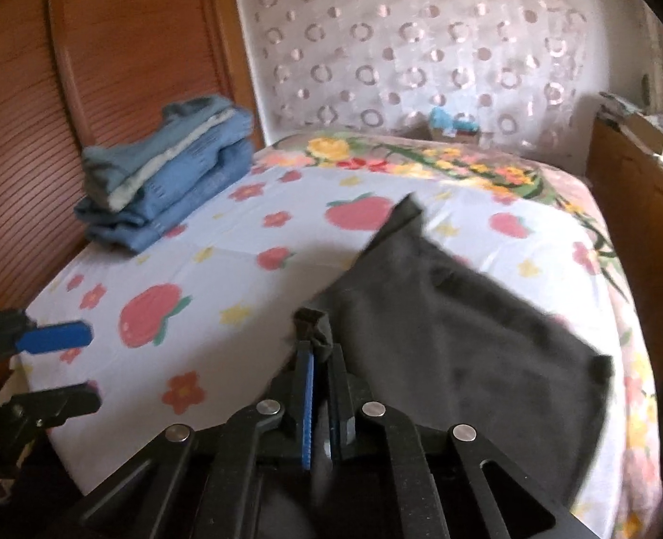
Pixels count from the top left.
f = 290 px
Quick one: depth of the black pants near (459, 339)? Give it in cm. 18.2 cm
How far into the scene is the strawberry-print bedsheet near (230, 244), counting from the camera? Give it in cm. 30.4 cm
Which one is deeper in the image, pixel (306, 407) or pixel (342, 76)? Pixel (342, 76)
How far is the strawberry-print bedsheet near (230, 244) to pixel (485, 121)? Give it in cm. 191.6 cm
Which of these two is further from the camera: pixel (165, 368), pixel (361, 144)? Pixel (361, 144)
